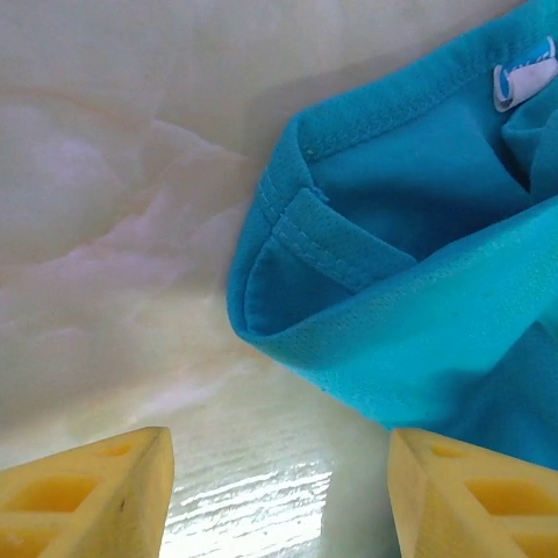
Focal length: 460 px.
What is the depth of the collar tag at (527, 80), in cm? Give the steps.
Actual span: about 1.2 cm
Endpoints: (515, 59), (535, 94)
Span in the image = sqrt((535 - 515)^2 + (94 - 59)^2) = 40 px
Depth = focal length * actual span / span in the image = 460 * 1.2 / 40 = 13.8 cm
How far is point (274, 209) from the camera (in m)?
0.111
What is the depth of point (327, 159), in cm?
11.6
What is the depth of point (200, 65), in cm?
10.2
